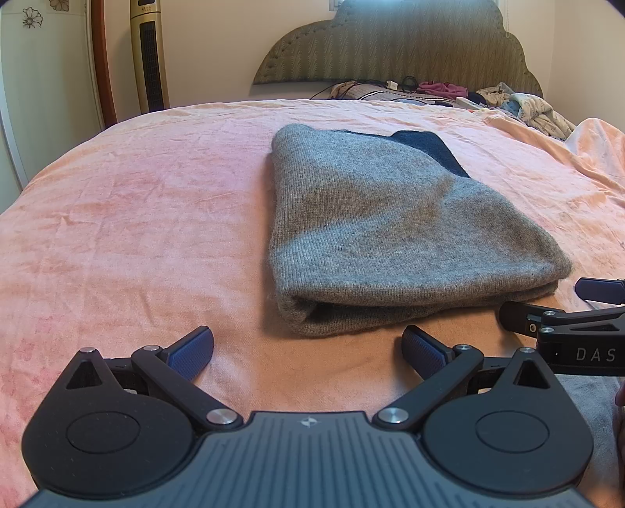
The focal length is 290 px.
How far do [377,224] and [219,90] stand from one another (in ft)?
4.29

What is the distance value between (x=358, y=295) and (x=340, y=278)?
0.01m

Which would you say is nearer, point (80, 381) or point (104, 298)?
point (80, 381)

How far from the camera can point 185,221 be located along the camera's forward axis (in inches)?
8.49

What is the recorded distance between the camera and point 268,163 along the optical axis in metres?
0.30

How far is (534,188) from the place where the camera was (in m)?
0.29

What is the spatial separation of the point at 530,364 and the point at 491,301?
0.09 m

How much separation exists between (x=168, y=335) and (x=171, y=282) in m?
0.04

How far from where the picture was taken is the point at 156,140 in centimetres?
40.4

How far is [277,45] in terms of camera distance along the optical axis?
1042 mm

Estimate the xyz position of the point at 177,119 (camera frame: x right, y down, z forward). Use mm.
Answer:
(-272, -295, 516)

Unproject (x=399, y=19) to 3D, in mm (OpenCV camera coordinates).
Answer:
(451, -1188, 1014)

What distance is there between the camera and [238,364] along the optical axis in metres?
0.13

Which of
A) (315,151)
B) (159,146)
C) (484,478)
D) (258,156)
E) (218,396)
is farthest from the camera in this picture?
(159,146)

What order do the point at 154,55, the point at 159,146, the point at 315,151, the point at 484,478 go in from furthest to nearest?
the point at 154,55 > the point at 159,146 > the point at 315,151 > the point at 484,478

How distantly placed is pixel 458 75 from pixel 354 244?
1.72 metres

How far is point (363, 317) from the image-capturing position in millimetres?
139

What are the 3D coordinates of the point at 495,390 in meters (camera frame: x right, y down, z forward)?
(0.050, 0.034, 0.060)

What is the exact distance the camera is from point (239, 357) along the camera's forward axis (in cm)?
12.9

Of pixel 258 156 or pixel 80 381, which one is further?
pixel 258 156

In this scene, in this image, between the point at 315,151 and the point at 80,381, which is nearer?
the point at 80,381

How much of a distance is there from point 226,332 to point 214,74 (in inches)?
52.99

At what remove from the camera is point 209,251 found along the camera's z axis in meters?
0.19
